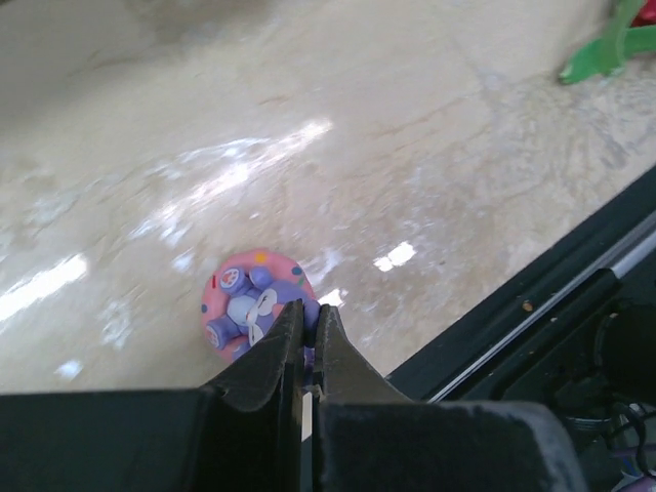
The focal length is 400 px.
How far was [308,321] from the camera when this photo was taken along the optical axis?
128 mm

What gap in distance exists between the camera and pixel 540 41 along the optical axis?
279 millimetres

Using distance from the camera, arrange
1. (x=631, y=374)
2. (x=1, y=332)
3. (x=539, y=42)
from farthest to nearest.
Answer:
(x=539, y=42)
(x=631, y=374)
(x=1, y=332)

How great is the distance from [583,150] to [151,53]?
0.955 ft

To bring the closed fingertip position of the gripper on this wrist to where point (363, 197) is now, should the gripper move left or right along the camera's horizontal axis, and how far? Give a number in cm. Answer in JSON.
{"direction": "right", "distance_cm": 2.6}

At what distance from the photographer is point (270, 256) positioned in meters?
0.197

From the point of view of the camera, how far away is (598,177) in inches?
11.36

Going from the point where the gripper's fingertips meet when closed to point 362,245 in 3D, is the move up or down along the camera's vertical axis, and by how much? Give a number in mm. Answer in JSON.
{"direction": "up", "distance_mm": 27}

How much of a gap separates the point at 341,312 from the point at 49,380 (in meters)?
0.156

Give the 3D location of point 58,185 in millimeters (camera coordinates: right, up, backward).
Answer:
(-142, 33, -203)

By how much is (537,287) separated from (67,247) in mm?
293

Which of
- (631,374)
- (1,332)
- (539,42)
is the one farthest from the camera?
(539,42)

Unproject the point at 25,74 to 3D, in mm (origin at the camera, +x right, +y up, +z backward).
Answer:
(-157, 89, -201)

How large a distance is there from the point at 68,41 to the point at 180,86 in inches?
2.30

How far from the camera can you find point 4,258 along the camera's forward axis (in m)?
0.197

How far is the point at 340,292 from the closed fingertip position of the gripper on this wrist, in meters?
0.091

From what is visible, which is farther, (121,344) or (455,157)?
(455,157)

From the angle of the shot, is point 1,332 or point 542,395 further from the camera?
point 542,395

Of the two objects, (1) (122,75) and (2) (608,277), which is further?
(2) (608,277)

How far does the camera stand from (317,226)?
0.236 m

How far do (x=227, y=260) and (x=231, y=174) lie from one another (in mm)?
51

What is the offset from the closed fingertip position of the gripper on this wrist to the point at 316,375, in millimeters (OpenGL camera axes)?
(4, -2, 64)

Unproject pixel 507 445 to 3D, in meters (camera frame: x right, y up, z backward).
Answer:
(0.013, -0.015, -0.031)

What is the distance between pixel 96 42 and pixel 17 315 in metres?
0.146

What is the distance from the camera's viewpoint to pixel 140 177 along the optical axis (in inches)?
8.38

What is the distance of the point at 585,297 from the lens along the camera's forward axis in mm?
279

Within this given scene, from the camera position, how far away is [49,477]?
1.15 inches
